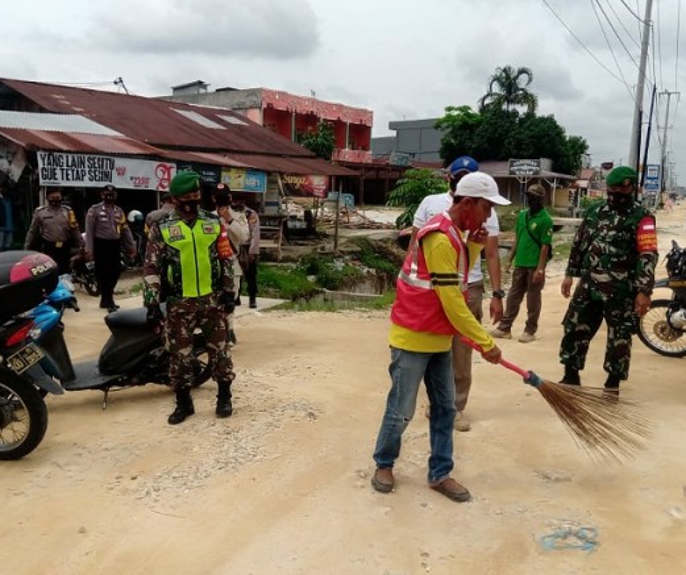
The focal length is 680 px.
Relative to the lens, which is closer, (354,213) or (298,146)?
(298,146)

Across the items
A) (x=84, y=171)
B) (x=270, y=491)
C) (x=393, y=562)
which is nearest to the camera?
(x=393, y=562)

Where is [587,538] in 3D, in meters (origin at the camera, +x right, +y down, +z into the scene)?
(1.09, 1.12, 3.06)

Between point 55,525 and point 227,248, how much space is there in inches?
77.8

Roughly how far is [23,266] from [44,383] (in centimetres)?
71

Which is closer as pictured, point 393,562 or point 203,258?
point 393,562

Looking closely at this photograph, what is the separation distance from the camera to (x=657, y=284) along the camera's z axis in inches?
254

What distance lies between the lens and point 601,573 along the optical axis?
278cm

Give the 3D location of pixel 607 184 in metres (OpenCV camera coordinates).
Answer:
(1.85, -0.72, 4.77)

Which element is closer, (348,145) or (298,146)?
(298,146)

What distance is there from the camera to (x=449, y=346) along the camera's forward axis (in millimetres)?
3364

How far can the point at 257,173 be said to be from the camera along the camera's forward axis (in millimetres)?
16193

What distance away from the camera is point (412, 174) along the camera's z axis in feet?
51.9

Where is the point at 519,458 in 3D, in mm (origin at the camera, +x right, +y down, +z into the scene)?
(1022, 991, 3958)

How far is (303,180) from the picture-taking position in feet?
68.7

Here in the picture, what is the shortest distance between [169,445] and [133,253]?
515 cm

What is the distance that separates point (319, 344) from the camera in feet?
22.9

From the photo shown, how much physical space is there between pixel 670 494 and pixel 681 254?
3175 mm

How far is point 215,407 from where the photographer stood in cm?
472

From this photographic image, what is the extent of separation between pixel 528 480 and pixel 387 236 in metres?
18.2

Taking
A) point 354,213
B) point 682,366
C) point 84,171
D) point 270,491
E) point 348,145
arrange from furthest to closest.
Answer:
1. point 348,145
2. point 354,213
3. point 84,171
4. point 682,366
5. point 270,491

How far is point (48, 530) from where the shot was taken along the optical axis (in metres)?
3.07

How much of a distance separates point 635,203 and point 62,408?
13.9ft
